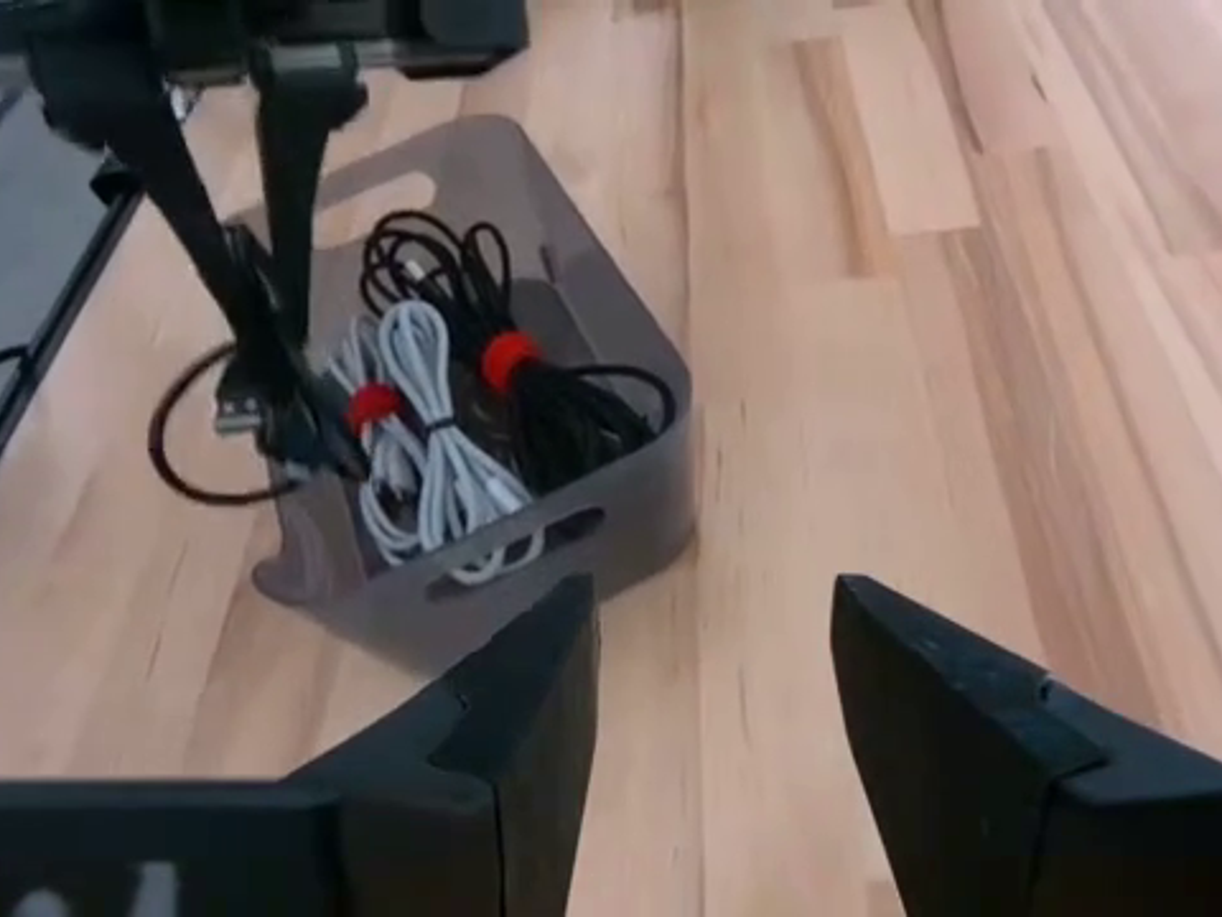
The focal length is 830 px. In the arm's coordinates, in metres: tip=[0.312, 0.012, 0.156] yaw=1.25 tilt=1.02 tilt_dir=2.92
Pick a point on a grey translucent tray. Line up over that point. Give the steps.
Grey translucent tray: pixel (403, 610)
Spot straight below the gripper: (780, 872)
Error right in the picture ≈ -0.101 m
Error up in the picture ≈ 0.061 m
Picture right, in the arm's axes = (cos(yaw), sin(yaw)) = (cos(1.25), sin(1.25)) = (0.315, 0.949)
Picture up, in the arm's axes = (-sin(yaw), cos(yaw)) = (-0.949, 0.315)
Move = error right * picture right + error up * picture up = -0.101 * (0.315, 0.949) + 0.061 * (-0.949, 0.315) = (-0.090, -0.077) m
New position = tip + move = (0.312, 0.012) + (-0.090, -0.077) = (0.222, -0.065) m
Distance to move = sqrt((-0.090)^2 + (-0.077)^2) = 0.118 m
Lined up to begin with (within 0.02 m)? 0.118 >= 0.02, so no
